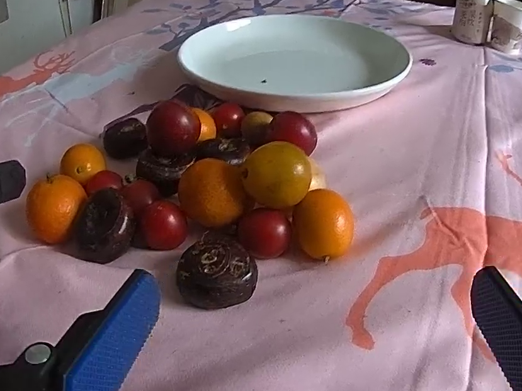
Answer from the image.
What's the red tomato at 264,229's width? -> 2.9 cm.
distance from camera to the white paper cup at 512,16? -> 53.7 cm.
